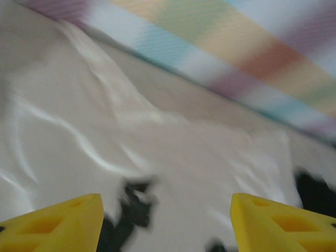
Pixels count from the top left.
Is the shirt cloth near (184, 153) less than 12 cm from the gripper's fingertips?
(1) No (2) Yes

(1)

